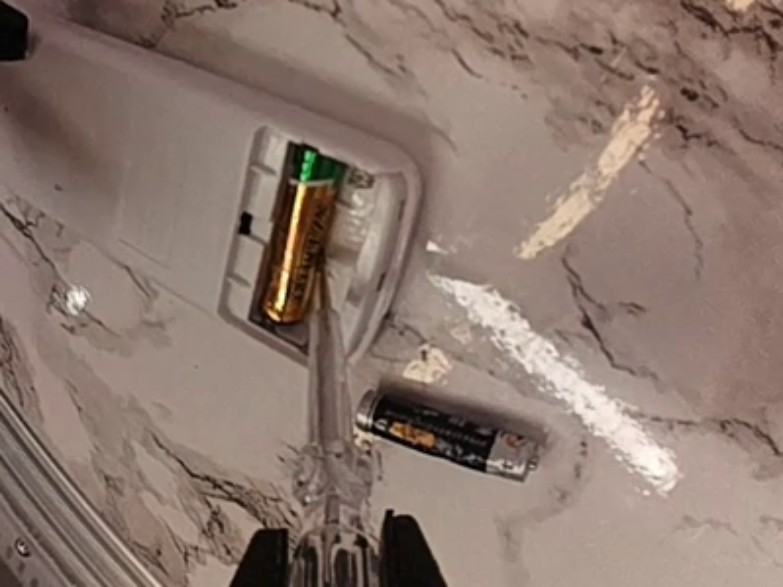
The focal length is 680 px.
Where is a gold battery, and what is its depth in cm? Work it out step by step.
Pixel: (307, 209)
Endpoints: (277, 231), (325, 243)
Apparent size = sqrt((325 - 277)^2 + (243 - 231)^2) = 49 px
True size: about 1.1 cm
Distance = focal length * true size / apparent size = 680 * 1.1 / 49 = 15.3 cm
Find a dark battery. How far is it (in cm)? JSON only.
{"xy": [481, 448], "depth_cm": 13.7}
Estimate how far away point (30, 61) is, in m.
0.171
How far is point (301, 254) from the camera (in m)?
0.145
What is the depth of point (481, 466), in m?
0.137
